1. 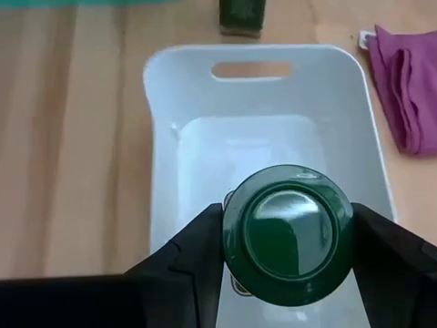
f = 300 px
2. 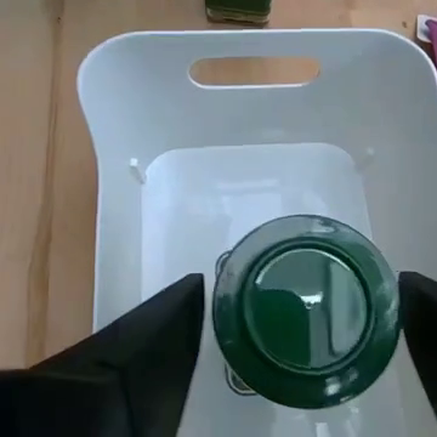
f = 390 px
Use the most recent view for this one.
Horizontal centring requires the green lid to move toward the left.
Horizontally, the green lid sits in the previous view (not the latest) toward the right.
